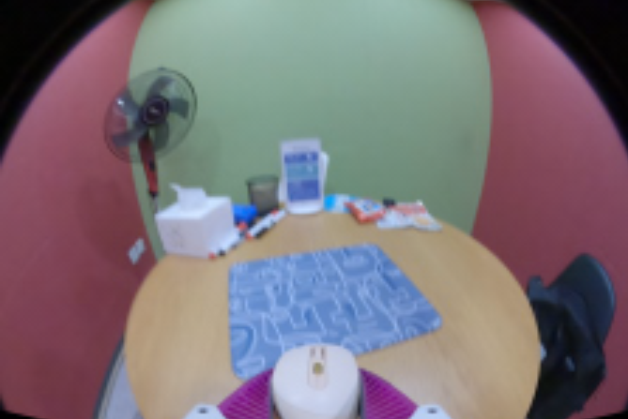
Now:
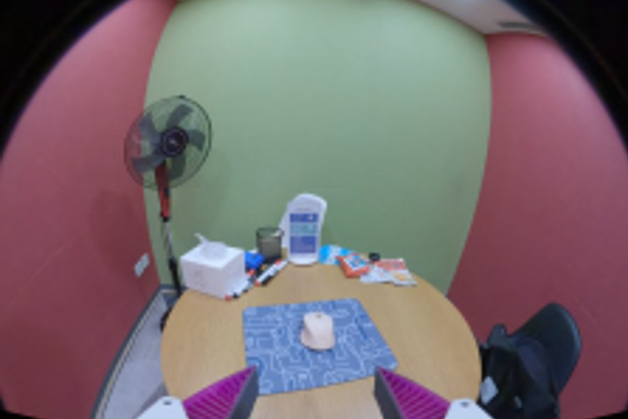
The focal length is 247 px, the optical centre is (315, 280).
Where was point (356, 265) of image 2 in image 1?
[369, 209]
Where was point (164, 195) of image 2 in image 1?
[150, 168]
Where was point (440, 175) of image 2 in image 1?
[447, 128]
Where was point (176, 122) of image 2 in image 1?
[156, 92]
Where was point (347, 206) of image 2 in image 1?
[351, 163]
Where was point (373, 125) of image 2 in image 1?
[369, 78]
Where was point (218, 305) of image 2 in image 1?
[199, 266]
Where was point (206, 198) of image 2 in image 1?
[198, 170]
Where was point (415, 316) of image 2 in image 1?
[449, 262]
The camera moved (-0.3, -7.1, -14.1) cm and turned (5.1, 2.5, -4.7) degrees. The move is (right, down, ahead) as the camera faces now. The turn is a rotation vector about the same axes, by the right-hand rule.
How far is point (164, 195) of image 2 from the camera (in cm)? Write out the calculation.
Same point in image 1: (150, 168)
Lens distortion: too large to triangulate
Estimated depth ≈ 98.7 cm
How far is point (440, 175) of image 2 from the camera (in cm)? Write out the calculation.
Same point in image 1: (447, 128)
Lens distortion: too large to triangulate
Estimated depth ≈ 141.3 cm
